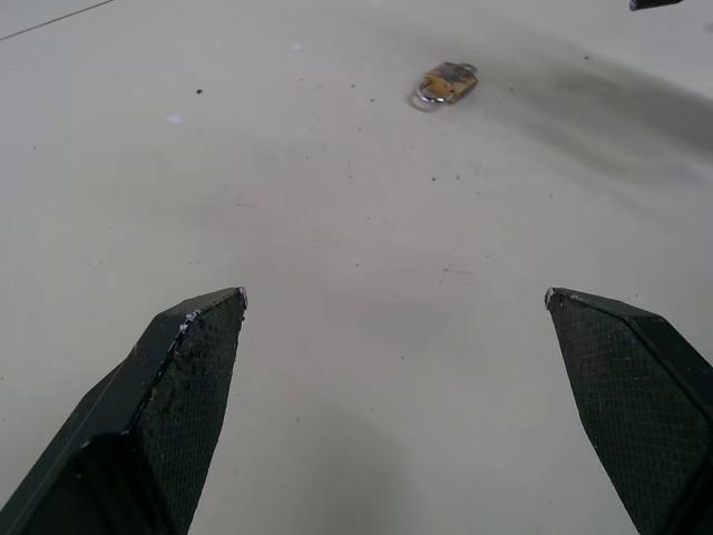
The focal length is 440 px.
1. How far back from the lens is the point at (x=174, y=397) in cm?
7 cm
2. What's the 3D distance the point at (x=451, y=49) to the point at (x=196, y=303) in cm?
26 cm
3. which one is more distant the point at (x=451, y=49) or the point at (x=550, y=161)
the point at (x=451, y=49)
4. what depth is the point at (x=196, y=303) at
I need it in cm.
8 cm
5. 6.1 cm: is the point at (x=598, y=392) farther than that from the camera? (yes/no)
yes
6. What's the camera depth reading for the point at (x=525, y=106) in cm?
26 cm
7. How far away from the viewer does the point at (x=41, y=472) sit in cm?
5 cm
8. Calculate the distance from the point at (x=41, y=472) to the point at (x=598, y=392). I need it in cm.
9 cm
